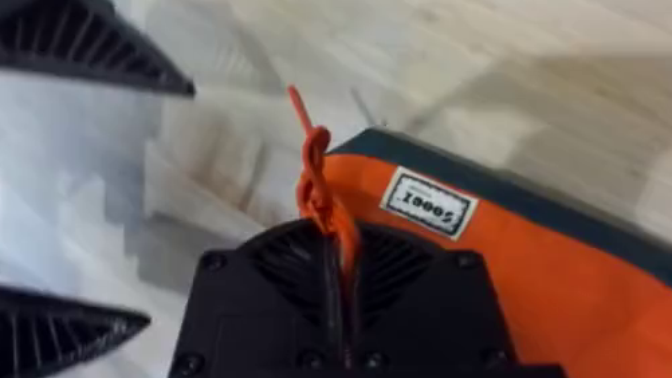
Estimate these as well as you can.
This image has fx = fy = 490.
What's the z-distance of the bag at (601, 303) from the camera?
A. 20.5 cm
B. 45.1 cm
-> A. 20.5 cm
What's the camera's distance to point (385, 239)?
A. 3.2 cm
B. 5.7 cm
C. 17.5 cm
D. 9.9 cm
-> C. 17.5 cm
Compute the depth of the white label at (425, 204) in camera coordinates.
A. 42.4 cm
B. 10.1 cm
C. 20.7 cm
-> C. 20.7 cm
Say how far the white label at (425, 204) is from the bag at (601, 303).
A. 2.6 cm
B. 4.7 cm
C. 8.5 cm
D. 15.1 cm
-> C. 8.5 cm
Nearer to camera: point (476, 115), or point (23, 98)?
A. point (23, 98)
B. point (476, 115)
-> B. point (476, 115)
Point (263, 79) and point (36, 201): which one is nearer to the camera?
A. point (263, 79)
B. point (36, 201)
-> A. point (263, 79)
